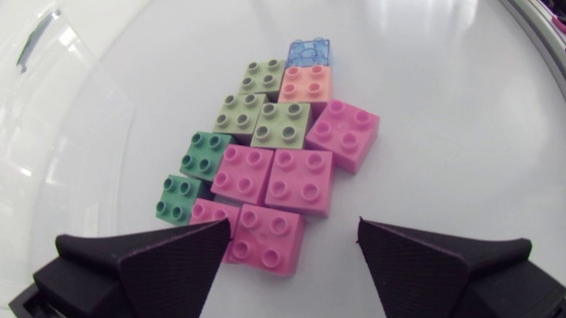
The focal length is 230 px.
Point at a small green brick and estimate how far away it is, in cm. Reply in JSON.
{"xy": [286, 117], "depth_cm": 13.4}
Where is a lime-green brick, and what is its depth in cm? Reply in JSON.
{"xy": [263, 75], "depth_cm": 15.3}
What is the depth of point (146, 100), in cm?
22.1
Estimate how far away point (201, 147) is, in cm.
14.2
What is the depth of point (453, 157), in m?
0.117
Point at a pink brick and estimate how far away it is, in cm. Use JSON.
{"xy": [341, 133], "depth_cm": 12.1}
